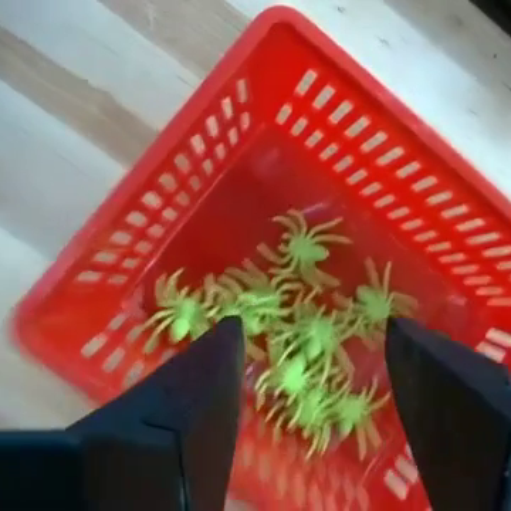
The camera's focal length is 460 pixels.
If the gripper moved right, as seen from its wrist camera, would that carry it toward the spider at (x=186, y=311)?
No
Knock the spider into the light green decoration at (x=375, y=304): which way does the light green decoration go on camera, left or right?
Right
